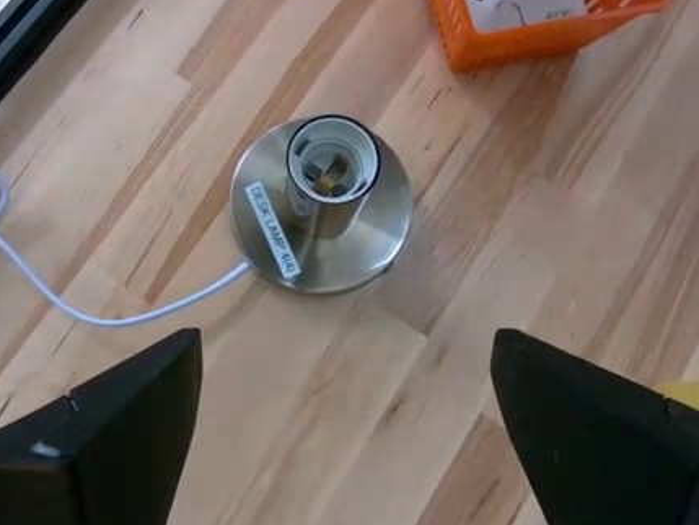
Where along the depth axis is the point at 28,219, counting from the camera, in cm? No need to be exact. 28 cm
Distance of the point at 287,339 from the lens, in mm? 284 mm
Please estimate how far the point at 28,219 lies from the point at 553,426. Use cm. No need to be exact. 29 cm
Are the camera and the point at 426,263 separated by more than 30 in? nope
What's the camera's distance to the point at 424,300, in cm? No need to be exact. 30 cm
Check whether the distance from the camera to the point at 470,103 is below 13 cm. nope
